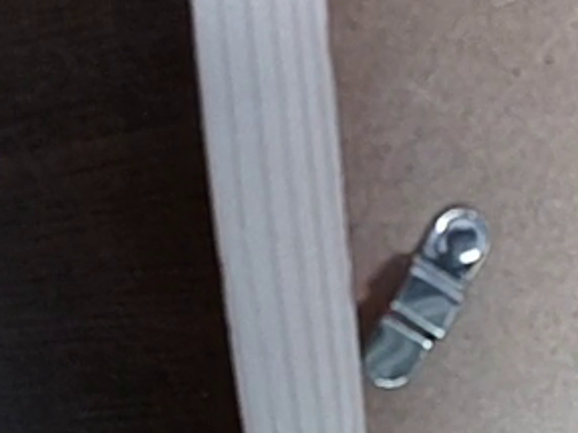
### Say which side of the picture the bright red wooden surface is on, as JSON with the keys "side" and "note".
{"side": "left", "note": "The surface on the left is dark brown, not bright red."}

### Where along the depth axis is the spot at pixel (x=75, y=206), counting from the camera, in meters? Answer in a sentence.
It's about 0.089 m away.

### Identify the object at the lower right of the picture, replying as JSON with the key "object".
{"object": "small metal turn clip"}

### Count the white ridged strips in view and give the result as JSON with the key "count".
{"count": 1}

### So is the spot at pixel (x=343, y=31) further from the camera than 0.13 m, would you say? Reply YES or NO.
NO.

